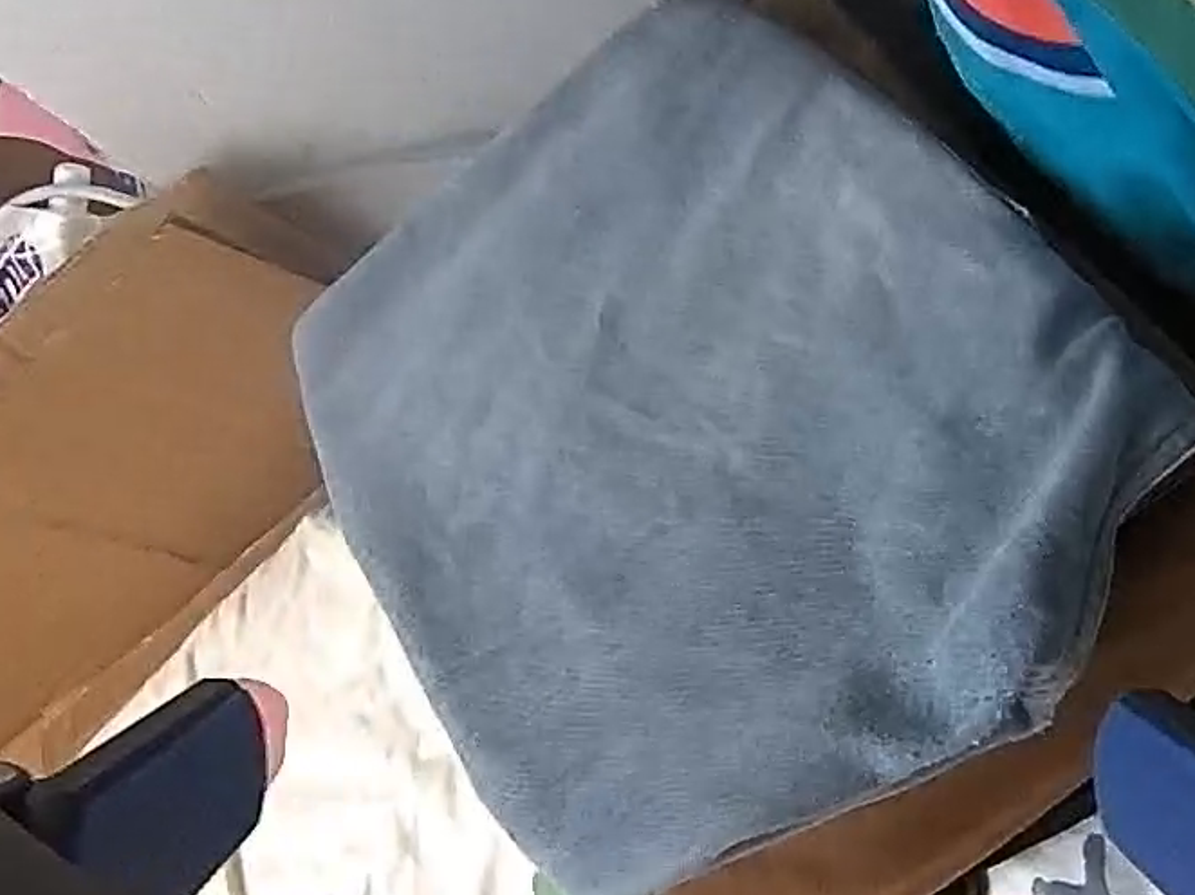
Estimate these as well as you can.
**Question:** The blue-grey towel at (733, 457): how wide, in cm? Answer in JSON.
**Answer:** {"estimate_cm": 25.4}

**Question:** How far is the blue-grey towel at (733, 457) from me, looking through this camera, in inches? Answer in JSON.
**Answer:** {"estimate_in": 17.2}

